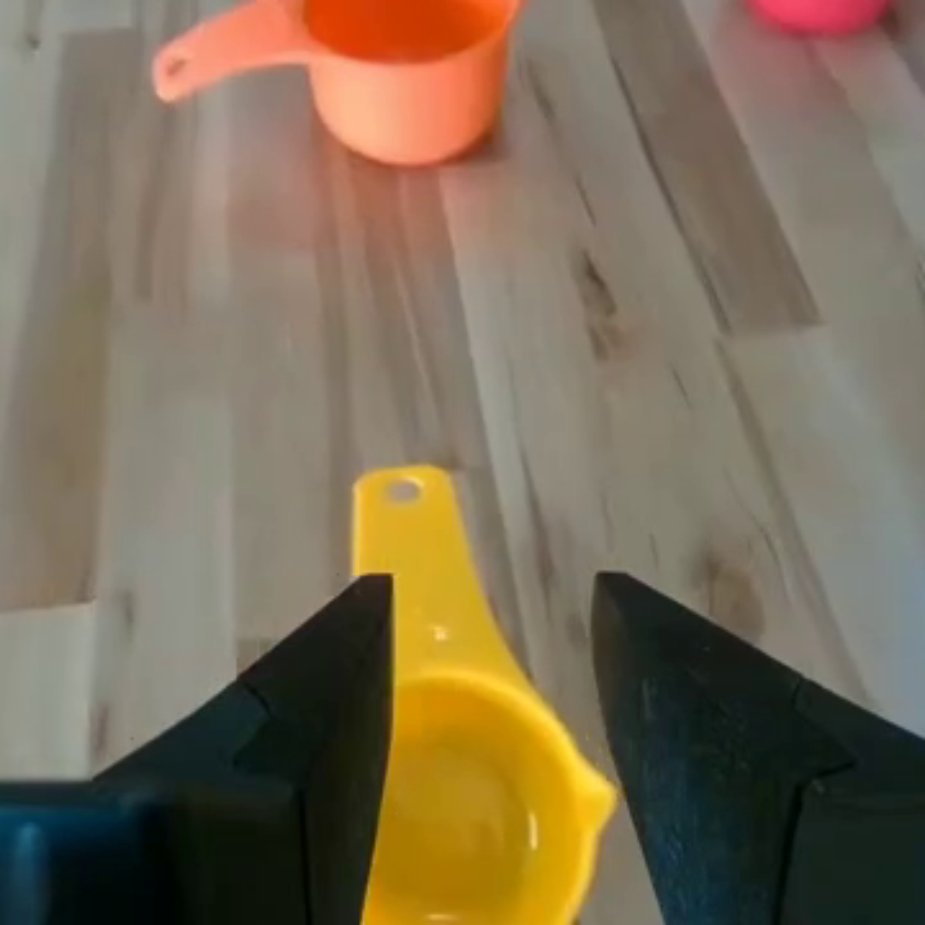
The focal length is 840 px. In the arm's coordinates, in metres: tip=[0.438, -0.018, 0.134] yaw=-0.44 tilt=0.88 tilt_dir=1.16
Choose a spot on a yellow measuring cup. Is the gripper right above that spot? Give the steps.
Yellow measuring cup: at (499, 800)
Spot straight below the gripper: (483, 795)
Gap right in the picture ≈ 0.005 m
Gap up in the picture ≈ -0.001 m
Picture right, in the arm's axes = (cos(yaw), sin(yaw)) = (cos(-0.44), sin(-0.44)) = (0.905, -0.426)
Picture up, in the arm's axes = (-sin(yaw), cos(yaw)) = (0.426, 0.905)
Move = gap right * picture right + gap up * picture up = 0.005 * (0.905, -0.426) + (-0.001) * (0.426, 0.905) = (0.004, -0.003) m
New position = tip + move = (0.438, -0.018) + (0.004, -0.003) = (0.442, -0.021) m
Length of the move = sqrt(0.004^2 + (-0.003)^2) = 0.005 m
Lined up (within 0.02 m)? 0.005 < 0.02, so yes
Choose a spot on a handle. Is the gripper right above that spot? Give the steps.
Handle: at (206, 55)
Spot straight below the gripper: (483, 795)
Gap right in the picture ≈ -0.098 m
Gap up in the picture ≈ 0.259 m
Picture right, in the arm's axes = (cos(yaw), sin(yaw)) = (cos(-0.44), sin(-0.44)) = (0.905, -0.426)
Picture up, in the arm's axes = (-sin(yaw), cos(yaw)) = (0.426, 0.905)
Move = gap right * picture right + gap up * picture up = -0.098 * (0.905, -0.426) + 0.259 * (0.426, 0.905) = (0.022, 0.276) m
New position = tip + move = (0.438, -0.018) + (0.022, 0.276) = (0.460, 0.258) m
Length of the move = sqrt(0.022^2 + 0.276^2) = 0.277 m
Lined up (within 0.02 m)? 0.277 >= 0.02, so no
